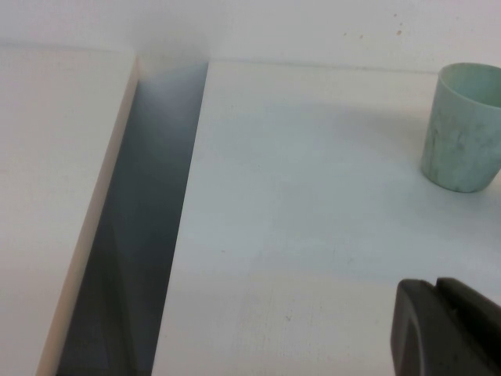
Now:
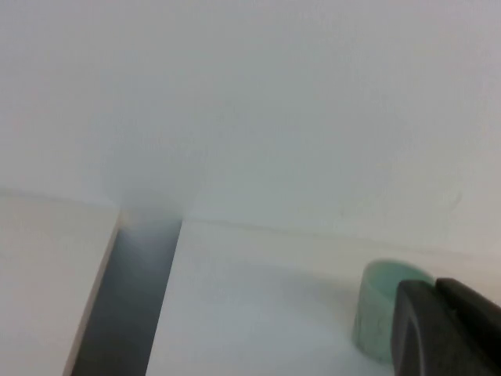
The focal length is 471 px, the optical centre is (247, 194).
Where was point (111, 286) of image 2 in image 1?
[139, 148]
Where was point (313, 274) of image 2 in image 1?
[368, 109]
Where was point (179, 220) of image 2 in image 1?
[205, 62]
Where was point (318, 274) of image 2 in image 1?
[373, 109]
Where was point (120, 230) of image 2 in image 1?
[139, 83]
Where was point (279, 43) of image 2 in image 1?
out of view
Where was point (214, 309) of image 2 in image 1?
[256, 148]
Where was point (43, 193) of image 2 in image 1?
[46, 40]
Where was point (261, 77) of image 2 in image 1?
out of view
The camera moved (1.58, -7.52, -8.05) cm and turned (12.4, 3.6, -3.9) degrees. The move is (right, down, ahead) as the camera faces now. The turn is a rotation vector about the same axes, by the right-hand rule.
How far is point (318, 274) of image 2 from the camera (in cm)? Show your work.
Match in image 1: (373, 109)
Lens distortion: small
Without the rotation = (373, 109) rotated by (-12.4, -3.6, 3.9) degrees = (342, 220)
Disparity in y = 220 - 274 = -54 px
Pixels from centre = 220 - 194 = 26 px
Depth = (focal length × move down - pixels from centre × move ahead) / disparity = (471 × (-7.52) - 26 × (-8.05)) / (-54) = (-3541.92 - (-209.3)) / (-54) = -3332.62 / (-54) = 61.7 cm
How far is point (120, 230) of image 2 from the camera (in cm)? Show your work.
Match in image 1: (139, 83)
Lens distortion: small
Without the rotation = (139, 83) rotated by (-12.4, -3.6, 3.9) degrees = (115, 178)
Disparity in y = 178 - 230 = -52 px
Pixels from centre = 178 - 194 = -16 px
Depth = (focal length × move down - pixels from centre × move ahead) / disparity = (471 × (-7.52) - (-16) × (-8.05)) / (-52) = (-3541.92 - 128.8) / (-52) = -3670.72 / (-52) = 70.6 cm
